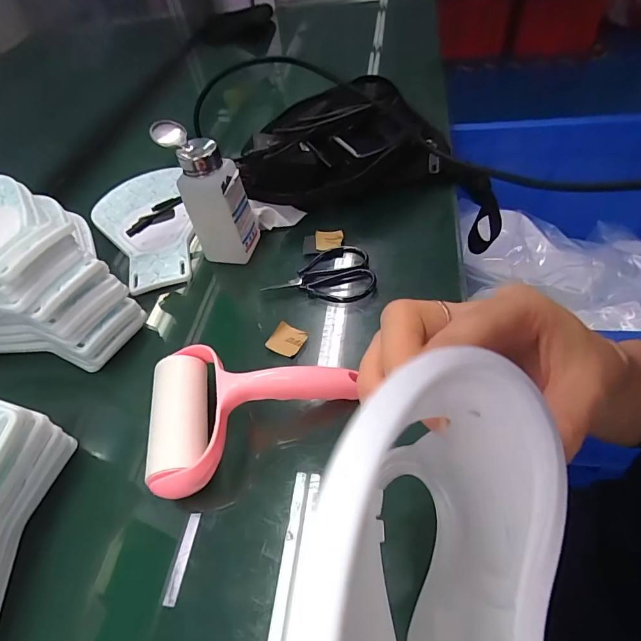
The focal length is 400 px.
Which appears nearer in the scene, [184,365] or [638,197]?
[184,365]

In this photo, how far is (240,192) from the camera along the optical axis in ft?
1.423

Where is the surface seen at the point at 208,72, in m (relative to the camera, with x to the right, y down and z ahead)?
(-0.321, -0.710, 1.179)

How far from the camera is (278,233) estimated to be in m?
0.507

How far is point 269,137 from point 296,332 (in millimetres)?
273

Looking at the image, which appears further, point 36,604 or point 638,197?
point 638,197

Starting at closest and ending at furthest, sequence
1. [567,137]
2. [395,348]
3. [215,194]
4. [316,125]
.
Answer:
[395,348] < [215,194] < [316,125] < [567,137]

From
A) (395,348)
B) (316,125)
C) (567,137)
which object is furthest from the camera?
(567,137)

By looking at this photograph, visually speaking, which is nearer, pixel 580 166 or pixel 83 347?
pixel 83 347

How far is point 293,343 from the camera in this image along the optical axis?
388 millimetres

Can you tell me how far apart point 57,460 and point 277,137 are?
41.7 centimetres

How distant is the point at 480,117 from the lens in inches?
89.75

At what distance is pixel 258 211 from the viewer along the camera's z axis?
1.557ft

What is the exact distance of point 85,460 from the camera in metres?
0.375

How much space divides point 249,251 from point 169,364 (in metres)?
0.179

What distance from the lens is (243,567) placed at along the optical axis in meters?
0.273

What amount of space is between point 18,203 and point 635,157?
3.137 ft

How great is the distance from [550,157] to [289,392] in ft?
2.439

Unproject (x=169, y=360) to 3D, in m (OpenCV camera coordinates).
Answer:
(-0.128, 0.034, 0.342)

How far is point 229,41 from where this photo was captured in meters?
1.002

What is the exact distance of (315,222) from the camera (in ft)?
1.670

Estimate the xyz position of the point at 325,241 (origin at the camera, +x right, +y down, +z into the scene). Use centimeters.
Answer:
(0.6, -9.3, 48.0)

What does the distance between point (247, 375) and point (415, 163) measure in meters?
0.346
